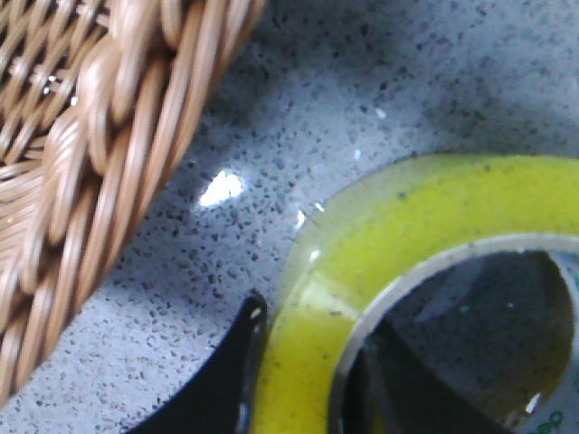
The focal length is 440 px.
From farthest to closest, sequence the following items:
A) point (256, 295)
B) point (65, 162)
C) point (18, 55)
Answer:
point (256, 295)
point (18, 55)
point (65, 162)

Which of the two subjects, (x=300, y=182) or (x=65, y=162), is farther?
(x=300, y=182)

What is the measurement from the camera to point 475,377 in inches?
5.83

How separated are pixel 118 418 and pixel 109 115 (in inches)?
4.93

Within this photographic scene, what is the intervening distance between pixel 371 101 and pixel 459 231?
0.062 m

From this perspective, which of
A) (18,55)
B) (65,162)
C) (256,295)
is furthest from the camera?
(256,295)

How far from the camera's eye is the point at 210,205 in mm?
138

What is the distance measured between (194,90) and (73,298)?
0.041m

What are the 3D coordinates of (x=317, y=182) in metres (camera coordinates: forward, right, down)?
(0.136, 0.008, -0.008)

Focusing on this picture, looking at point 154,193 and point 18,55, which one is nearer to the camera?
point 154,193

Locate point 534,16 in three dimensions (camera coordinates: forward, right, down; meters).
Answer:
(0.126, 0.068, -0.054)

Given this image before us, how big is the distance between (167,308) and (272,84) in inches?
3.11

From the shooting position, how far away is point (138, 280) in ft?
0.471

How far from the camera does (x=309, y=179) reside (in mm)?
136

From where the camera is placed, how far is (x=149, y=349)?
0.486 feet

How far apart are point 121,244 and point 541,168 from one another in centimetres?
7.6

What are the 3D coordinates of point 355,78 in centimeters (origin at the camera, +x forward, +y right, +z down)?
(13.0, 1.8, -3.8)

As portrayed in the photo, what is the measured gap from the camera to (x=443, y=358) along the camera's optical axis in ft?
0.483

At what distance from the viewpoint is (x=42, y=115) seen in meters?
0.121

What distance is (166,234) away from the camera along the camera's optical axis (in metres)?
0.140

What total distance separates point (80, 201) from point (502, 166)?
0.243 ft

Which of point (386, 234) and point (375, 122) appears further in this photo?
point (375, 122)

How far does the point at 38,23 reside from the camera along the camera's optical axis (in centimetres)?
11.6
